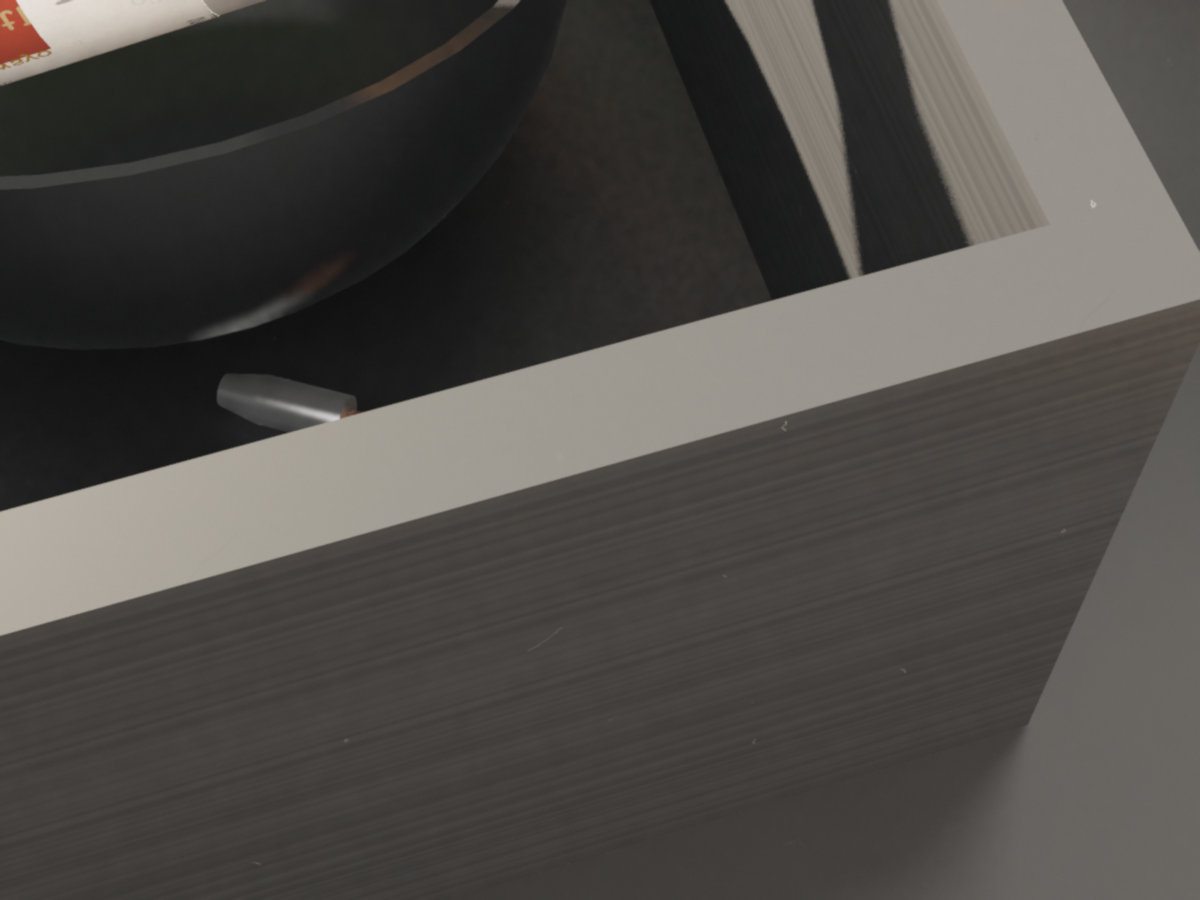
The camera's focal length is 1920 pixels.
Query: distance camera the surface at column 125, row 53
A) 35.2cm
B) 112.1cm
C) 62.8cm
Result: A
Query: Give me the depth of the surface at column 18, row 235.
A) 5.7cm
B) 24.7cm
C) 11.9cm
D) 51.2cm
Result: B
Query: farther from camera: the surface at column 455, row 500 than the surface at column 23, row 127?
A) No
B) Yes
Result: A
Query: At what distance from the camera does the surface at column 639, row 813 appear?
A) 16.4cm
B) 27.5cm
C) 9.7cm
Result: B
Query: Given 10cm, is the surface at column 903, row 559 nearer the camera than that?
A) Yes
B) No
Result: B
